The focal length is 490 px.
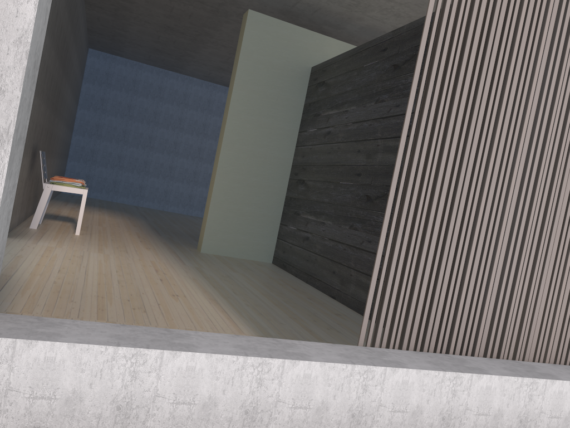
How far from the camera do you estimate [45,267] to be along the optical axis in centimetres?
301

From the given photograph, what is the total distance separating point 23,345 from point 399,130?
289 centimetres

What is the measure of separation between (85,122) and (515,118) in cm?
898

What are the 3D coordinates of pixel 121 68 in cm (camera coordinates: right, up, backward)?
(-315, 281, -951)

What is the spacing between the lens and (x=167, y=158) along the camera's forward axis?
9982 mm

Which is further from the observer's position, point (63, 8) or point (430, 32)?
point (63, 8)

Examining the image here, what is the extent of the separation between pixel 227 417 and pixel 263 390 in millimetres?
116

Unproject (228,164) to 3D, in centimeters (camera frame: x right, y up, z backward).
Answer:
(-58, 51, -507)

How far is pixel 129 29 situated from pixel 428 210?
6.96 m

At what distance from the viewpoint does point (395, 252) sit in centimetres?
170

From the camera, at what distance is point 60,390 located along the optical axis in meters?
1.16

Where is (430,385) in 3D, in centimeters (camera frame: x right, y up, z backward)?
(46, -54, -155)

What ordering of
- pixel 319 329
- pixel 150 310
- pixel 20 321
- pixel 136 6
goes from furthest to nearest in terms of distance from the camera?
pixel 136 6 → pixel 319 329 → pixel 150 310 → pixel 20 321

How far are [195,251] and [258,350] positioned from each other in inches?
149

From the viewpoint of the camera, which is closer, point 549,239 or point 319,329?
point 549,239

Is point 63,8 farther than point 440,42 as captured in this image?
Yes

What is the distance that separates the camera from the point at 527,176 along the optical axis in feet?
6.14

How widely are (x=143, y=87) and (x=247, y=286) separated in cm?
712

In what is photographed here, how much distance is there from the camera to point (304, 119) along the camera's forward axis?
5214 mm

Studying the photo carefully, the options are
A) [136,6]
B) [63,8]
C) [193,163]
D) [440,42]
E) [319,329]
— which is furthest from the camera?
[193,163]

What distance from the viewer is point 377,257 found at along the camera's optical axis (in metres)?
1.68

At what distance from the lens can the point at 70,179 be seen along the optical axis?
14.9 feet

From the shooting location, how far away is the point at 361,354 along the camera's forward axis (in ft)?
5.14
